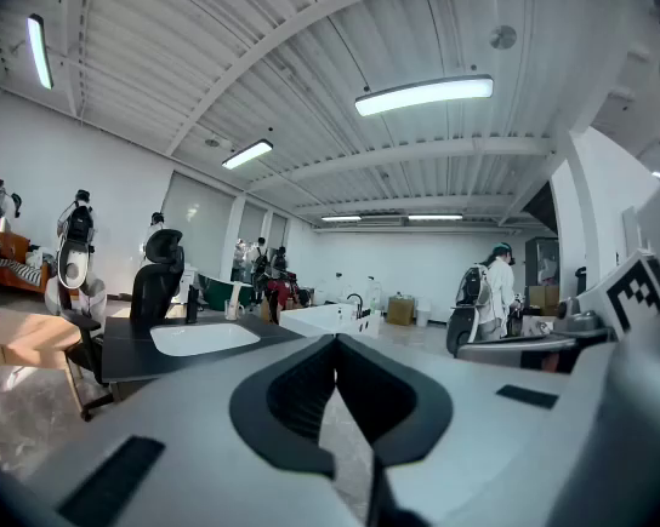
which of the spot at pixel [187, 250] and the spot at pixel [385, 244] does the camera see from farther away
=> The spot at pixel [385, 244]
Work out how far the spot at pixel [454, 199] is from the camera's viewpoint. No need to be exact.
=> ~3.1 m
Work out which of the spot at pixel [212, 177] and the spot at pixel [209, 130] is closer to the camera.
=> The spot at pixel [209, 130]
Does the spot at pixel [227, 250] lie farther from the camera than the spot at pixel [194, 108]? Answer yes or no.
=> Yes
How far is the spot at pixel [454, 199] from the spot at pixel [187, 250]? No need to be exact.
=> ~5.6 m
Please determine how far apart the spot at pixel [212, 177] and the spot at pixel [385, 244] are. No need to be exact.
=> ~4.8 m
